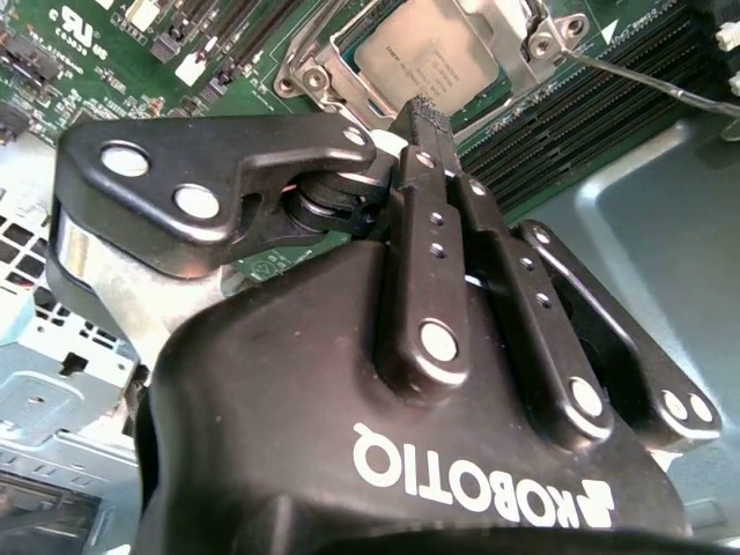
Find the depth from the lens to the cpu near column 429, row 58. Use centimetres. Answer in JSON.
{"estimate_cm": 16.5}
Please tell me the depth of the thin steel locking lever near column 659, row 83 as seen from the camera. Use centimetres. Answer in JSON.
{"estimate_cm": 13.4}
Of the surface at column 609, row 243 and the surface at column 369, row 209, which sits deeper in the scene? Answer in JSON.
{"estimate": "surface at column 609, row 243"}
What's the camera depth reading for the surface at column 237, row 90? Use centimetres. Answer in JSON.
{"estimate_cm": 18.1}
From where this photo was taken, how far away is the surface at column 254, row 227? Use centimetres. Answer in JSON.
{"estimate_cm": 9.5}
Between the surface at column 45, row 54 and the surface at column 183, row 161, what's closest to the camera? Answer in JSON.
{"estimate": "surface at column 183, row 161"}
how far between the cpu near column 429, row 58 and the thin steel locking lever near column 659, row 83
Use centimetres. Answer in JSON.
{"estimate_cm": 7.4}
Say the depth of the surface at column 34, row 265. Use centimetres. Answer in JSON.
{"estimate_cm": 22.2}
